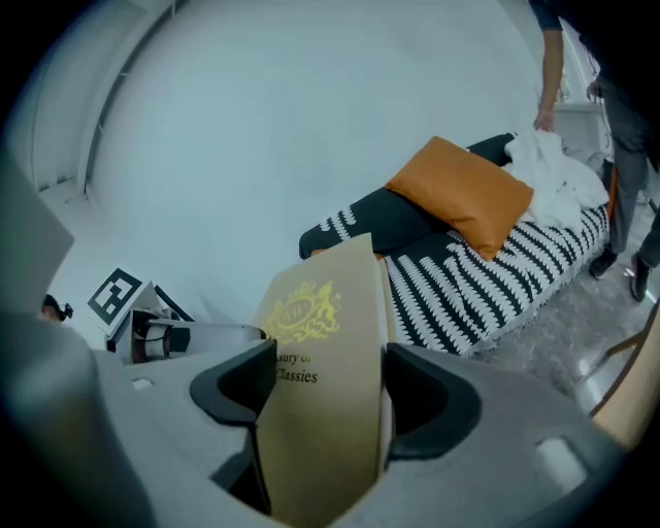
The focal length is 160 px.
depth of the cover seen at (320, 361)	8.7 centimetres
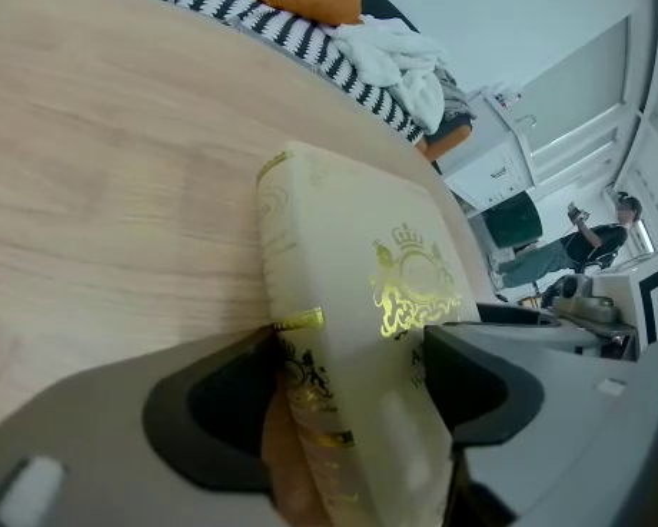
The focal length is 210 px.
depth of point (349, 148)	21.5 centimetres
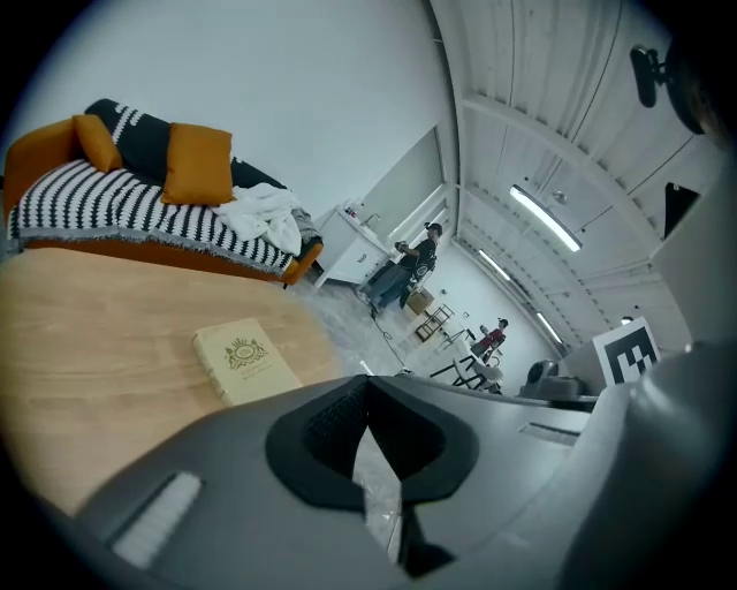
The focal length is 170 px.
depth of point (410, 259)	226.0 centimetres
